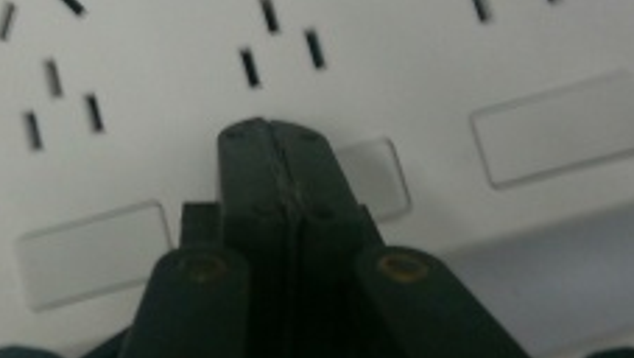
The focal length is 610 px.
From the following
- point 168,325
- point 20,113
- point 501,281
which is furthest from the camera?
point 501,281

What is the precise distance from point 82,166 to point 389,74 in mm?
60

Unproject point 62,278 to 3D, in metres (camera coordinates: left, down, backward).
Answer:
(0.048, 0.019, -0.110)

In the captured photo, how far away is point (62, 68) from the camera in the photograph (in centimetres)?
11.1

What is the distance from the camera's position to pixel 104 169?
0.365ft

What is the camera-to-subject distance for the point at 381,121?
11.4 cm

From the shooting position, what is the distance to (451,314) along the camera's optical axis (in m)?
0.067

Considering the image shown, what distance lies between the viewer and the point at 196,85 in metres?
0.113

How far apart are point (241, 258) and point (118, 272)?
47 mm

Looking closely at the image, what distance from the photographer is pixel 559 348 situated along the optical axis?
0.452 feet

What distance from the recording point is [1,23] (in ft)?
0.364

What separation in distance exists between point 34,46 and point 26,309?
5.1 centimetres

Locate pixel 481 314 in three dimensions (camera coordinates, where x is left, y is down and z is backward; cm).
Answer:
(-1.7, 1.4, -6.7)

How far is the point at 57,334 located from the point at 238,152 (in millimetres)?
55

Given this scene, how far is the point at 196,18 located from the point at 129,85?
1.8cm

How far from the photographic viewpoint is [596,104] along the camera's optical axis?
0.116m

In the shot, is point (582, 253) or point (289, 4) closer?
point (289, 4)

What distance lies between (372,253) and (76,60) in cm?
7.1

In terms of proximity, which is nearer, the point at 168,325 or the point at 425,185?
the point at 168,325

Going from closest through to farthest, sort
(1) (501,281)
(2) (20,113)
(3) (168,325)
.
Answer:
(3) (168,325) → (2) (20,113) → (1) (501,281)

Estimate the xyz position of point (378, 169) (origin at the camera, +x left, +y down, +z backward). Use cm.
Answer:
(-1.1, -0.2, -11.4)

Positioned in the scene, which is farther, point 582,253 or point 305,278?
point 582,253

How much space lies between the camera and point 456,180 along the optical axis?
11.4cm
